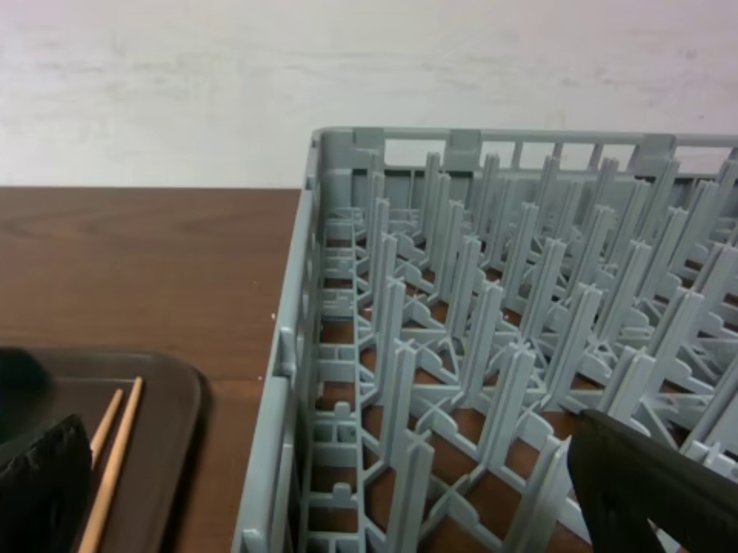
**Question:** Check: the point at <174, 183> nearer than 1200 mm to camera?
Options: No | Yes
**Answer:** Yes

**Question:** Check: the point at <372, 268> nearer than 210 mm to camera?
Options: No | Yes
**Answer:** No

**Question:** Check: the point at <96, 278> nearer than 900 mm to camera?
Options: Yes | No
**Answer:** Yes

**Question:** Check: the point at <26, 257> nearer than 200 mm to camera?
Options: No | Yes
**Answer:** No

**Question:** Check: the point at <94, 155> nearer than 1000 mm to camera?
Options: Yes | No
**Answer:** Yes

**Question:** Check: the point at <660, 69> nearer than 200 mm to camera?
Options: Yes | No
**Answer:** No

